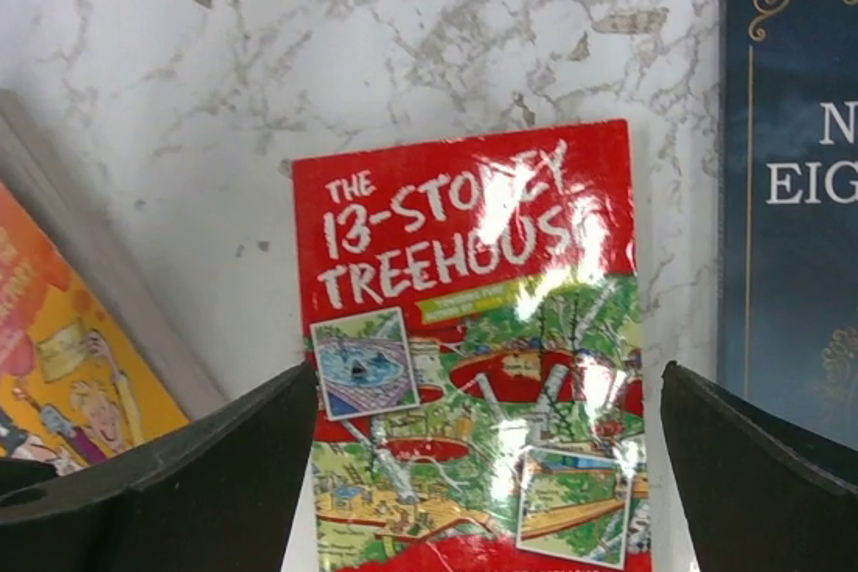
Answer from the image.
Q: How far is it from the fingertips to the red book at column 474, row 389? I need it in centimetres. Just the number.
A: 7.4
